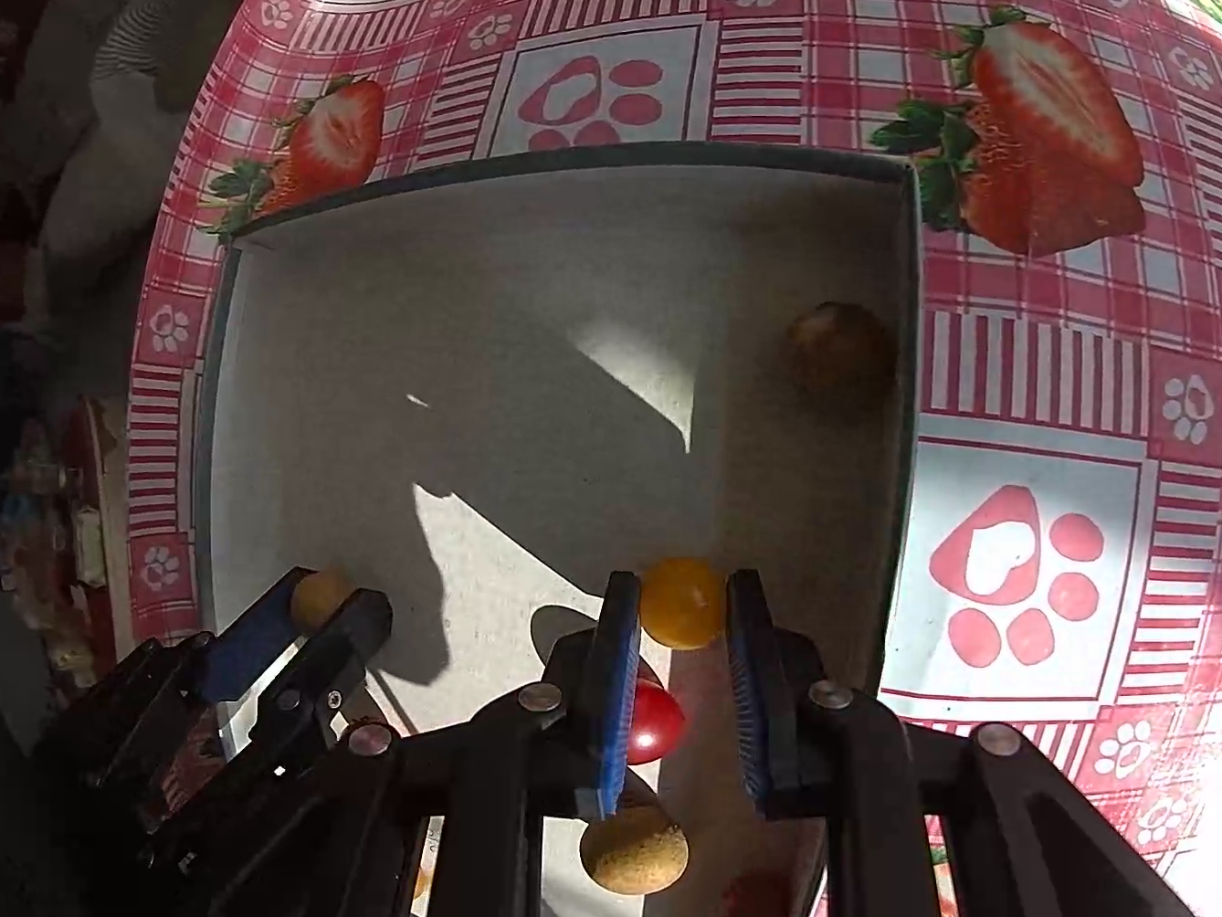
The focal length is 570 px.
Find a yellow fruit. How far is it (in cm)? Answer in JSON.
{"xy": [680, 609], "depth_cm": 11.7}
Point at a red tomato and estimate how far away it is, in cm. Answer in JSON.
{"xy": [659, 721], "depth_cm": 12.0}
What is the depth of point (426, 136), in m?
0.166
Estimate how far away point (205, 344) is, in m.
0.165
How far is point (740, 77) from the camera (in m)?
0.137
